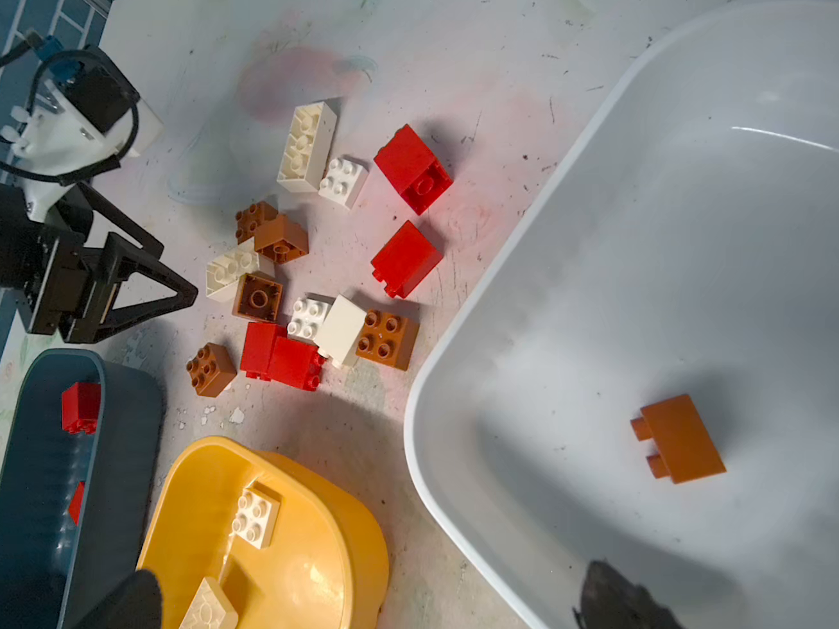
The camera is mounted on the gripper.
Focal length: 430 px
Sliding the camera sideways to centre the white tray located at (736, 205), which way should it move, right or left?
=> Right.
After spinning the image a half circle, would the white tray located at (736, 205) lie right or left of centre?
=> Left.
